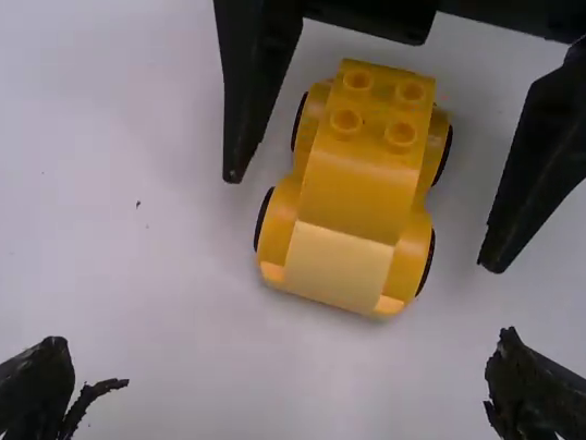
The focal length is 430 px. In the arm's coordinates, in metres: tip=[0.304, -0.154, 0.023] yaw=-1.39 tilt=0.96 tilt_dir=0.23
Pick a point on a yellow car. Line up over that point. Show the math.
Yellow car: at (345, 232)
Spot straight below the gripper: (292, 391)
Offset right in the image ≈ 0.020 m
Offset up in the image ≈ 0.041 m
Image right, in the arm's axes = (cos(yaw), sin(yaw)) = (cos(-1.39), sin(-1.39)) = (0.180, -0.984)
Image up, in the arm's axes = (-sin(yaw), cos(yaw)) = (0.984, 0.180)
Move = offset right × image right + offset up × image up = 0.020 × (0.180, -0.984) + 0.041 × (0.984, 0.180) = (0.044, -0.012) m
Target = tip + move = (0.304, -0.154) + (0.044, -0.012) = (0.348, -0.166) m
Length of the move = √(0.044² + (-0.012)²) = 0.046 m
Lined up before the move (within 0.02 m)? 0.046 ≥ 0.02, so no
